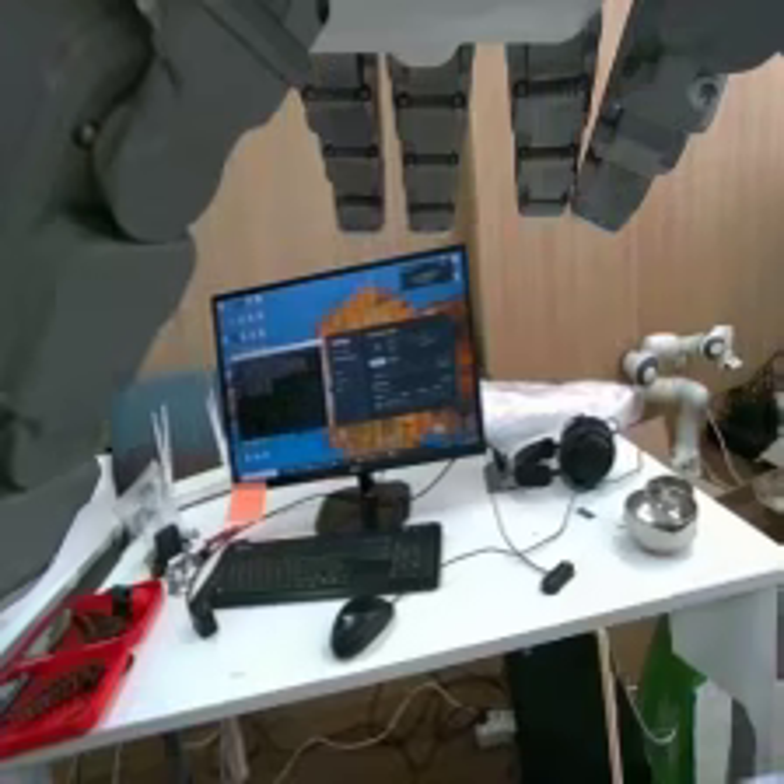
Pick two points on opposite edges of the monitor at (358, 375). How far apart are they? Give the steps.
True size ≈ 54.7 cm
Edges: (221, 395), (478, 358)
Size in pixels = √((478 − 221)² + (395 − 358)²) = 260 px
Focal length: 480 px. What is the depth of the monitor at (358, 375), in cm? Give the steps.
Depth = focal length × true size ÷ size in pixels = 480 × 54.7 ÷ 260 = 101.0 cm
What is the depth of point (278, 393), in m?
1.020
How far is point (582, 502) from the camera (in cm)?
93.0
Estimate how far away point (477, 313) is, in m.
2.546
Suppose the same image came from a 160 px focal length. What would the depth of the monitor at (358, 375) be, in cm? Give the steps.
Depth = focal length × true size ÷ size in pixels = 160 × 54.7 ÷ 260 = 33.7 cm
